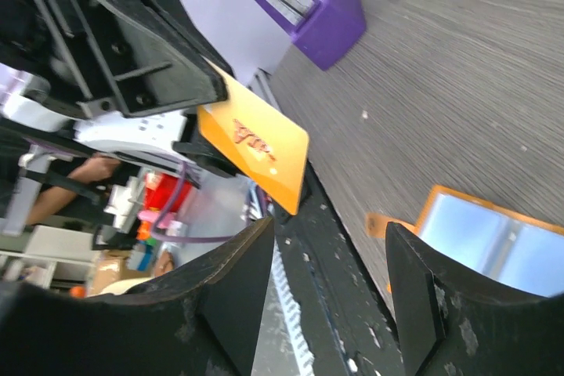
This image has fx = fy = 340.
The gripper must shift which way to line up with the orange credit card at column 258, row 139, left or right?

left

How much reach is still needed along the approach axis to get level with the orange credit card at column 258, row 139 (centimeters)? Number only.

4.2

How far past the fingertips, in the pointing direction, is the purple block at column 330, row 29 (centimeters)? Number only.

37.4

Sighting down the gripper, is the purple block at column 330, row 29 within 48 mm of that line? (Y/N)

N

